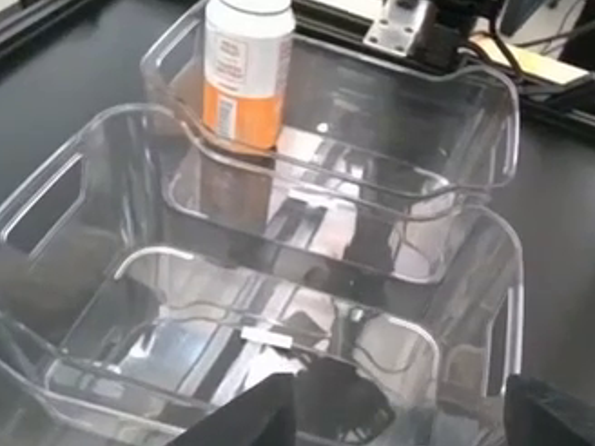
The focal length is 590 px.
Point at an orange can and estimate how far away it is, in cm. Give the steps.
Position in the image: (249, 28)
Edge pixels: (205, 56), (287, 67)
Span in the image = √((287 - 205)² + (67 - 56)²) = 83 px
True span ≈ 6.2 cm
Depth = focal length · true span / span in the image = 590 · 6.2 / 83 = 44.1 cm
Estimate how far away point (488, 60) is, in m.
0.683
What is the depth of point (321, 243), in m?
0.448
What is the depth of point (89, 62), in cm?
54.5
